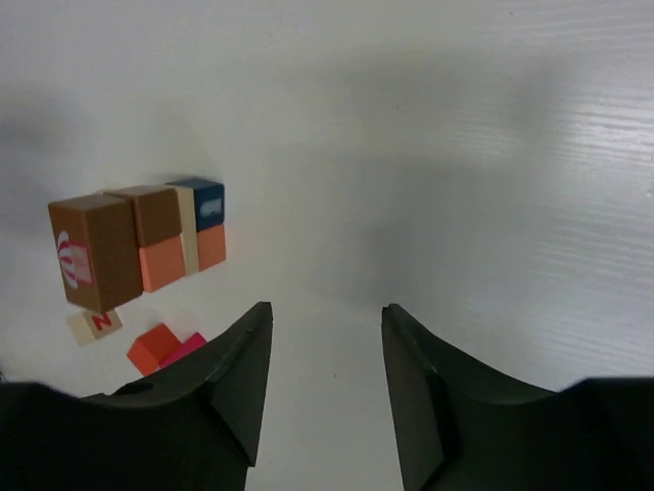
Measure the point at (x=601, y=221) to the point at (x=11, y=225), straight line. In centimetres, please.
52.5 centimetres.

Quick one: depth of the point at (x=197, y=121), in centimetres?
28.2 centimetres.

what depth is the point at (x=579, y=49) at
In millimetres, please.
181 millimetres.

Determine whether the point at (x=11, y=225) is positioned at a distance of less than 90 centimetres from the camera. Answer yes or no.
Yes.

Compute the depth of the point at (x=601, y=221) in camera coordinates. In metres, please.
0.197 metres.

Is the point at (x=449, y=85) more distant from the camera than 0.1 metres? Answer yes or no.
Yes.

